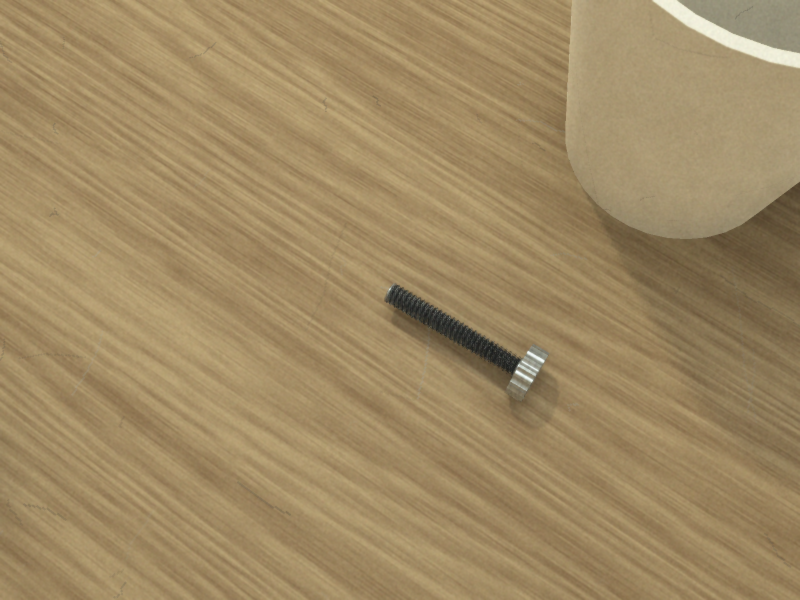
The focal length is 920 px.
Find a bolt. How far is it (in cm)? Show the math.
Position in the image: (472, 340)
Edge pixels: (387, 293), (535, 378)
Size in pixels = √((535 - 387)² + (378 - 293)²) = 171 px
Real size ≈ 4.4 cm
Distance from the camera = focal length × real size / size in pixels = 920 × 4.4 / 171 = 23.7 cm
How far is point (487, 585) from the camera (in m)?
0.222
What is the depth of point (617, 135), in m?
0.215
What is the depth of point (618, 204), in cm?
24.6
